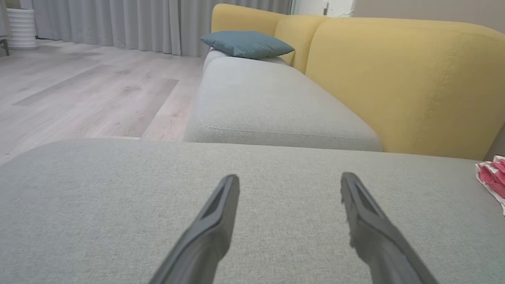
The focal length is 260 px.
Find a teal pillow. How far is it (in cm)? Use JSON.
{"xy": [251, 45], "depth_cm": 164.9}
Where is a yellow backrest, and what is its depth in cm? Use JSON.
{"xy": [426, 75], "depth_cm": 68.4}
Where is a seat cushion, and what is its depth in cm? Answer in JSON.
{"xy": [260, 107], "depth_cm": 74.2}
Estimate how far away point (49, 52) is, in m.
2.47
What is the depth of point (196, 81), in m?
2.34
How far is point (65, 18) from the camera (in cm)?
300.1
